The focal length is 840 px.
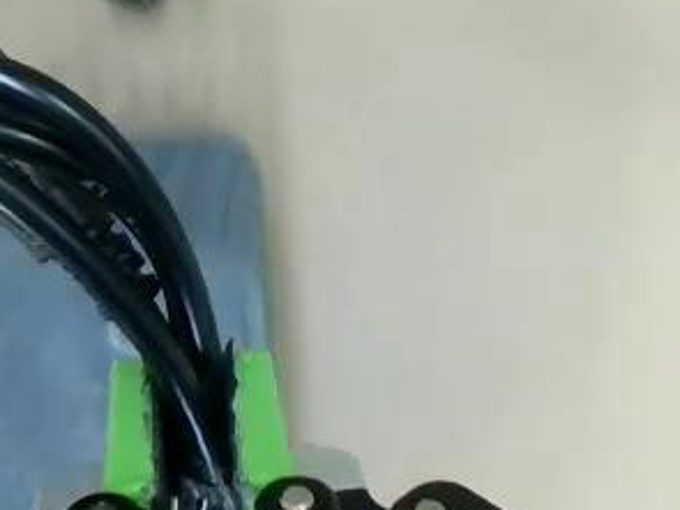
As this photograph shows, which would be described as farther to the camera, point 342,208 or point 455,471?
point 455,471

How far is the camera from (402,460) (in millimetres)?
427

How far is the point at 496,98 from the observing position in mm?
344

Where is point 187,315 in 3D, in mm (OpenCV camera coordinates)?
(-25, 10, 139)

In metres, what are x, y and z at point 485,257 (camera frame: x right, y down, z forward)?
(0.066, 0.001, 0.376)

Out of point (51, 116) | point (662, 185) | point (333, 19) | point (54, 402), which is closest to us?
point (51, 116)

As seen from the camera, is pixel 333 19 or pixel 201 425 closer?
pixel 201 425

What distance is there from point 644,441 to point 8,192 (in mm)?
392

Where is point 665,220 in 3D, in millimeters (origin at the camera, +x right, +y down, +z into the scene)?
(151, -14, 369)

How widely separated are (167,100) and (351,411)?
17.8cm

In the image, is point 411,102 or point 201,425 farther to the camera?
point 411,102

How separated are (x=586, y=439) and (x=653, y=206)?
0.431 ft

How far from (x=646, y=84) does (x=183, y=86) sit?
19.9cm

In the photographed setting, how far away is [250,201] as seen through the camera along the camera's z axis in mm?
335

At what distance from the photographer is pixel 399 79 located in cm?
34.0

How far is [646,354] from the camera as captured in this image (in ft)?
1.316

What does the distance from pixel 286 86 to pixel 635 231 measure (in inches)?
6.76

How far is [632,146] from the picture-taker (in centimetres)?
35.3

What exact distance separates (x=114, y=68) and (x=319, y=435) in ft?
0.682

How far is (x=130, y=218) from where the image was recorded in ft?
0.438

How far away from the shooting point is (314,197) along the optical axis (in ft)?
1.190

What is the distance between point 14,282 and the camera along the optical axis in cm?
37.7

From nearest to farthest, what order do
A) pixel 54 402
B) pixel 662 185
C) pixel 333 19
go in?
1. pixel 333 19
2. pixel 662 185
3. pixel 54 402
